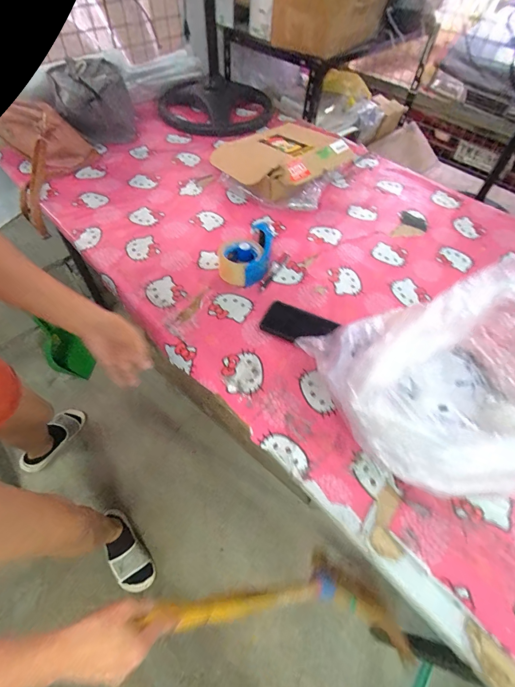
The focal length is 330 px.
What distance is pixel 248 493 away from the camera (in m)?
1.185

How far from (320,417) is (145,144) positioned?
1075mm

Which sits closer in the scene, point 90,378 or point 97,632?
point 97,632

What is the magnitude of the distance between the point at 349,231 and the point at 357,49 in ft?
3.100

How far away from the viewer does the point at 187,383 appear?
127.9cm

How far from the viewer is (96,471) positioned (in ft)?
4.024

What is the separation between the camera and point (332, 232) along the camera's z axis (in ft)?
2.733

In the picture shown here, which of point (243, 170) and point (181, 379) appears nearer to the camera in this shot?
point (243, 170)

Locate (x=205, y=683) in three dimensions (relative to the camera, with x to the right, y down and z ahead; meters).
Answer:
(-0.143, 0.942, 0.900)

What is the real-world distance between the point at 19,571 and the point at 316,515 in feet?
3.249

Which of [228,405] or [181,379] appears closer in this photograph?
[228,405]

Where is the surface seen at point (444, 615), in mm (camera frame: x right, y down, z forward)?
(225, 327, 387)

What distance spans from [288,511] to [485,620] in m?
0.815

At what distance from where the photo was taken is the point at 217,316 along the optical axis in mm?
655

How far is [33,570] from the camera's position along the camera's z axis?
1072mm

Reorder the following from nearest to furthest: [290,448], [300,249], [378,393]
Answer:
[378,393] → [290,448] → [300,249]

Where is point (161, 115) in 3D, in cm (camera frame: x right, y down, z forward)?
(-35.7, -84.3, 122.6)

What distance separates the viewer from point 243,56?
1.552 meters

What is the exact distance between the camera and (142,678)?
92.2cm

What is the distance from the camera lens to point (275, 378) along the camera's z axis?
0.565 meters

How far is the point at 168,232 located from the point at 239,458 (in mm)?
856

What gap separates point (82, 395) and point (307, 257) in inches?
45.21

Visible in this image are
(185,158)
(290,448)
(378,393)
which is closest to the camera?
(378,393)
